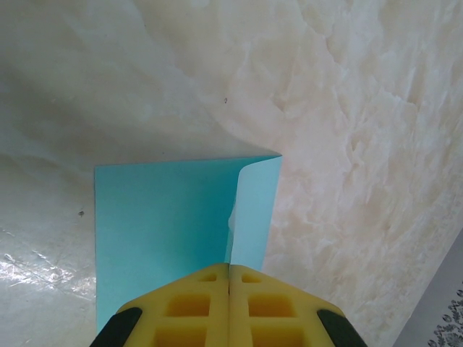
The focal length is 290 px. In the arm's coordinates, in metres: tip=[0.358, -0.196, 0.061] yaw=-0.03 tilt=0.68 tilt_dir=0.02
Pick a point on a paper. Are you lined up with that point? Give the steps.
Paper: pixel (167, 216)
Spot straight below the gripper: (164, 220)
Gap right in the image ≈ 0.001 m
Gap up in the image ≈ 0.001 m
Image right, in the arm's axes = (cos(yaw), sin(yaw)) = (cos(-0.03), sin(-0.03)) = (1.000, -0.030)
Image up, in the arm's axes = (-sin(yaw), cos(yaw)) = (0.030, 1.000)
Move = gap right · image right + gap up · image up = 0.001 · (1.000, -0.030) + 0.001 · (0.030, 1.000) = (0.001, 0.001) m
New position = tip + move = (0.358, -0.196) + (0.001, 0.001) = (0.359, -0.195) m
Length of the move = √(0.001² + 0.001²) = 0.001 m
Lined up (within 0.02 m)? 0.001 < 0.02, so yes
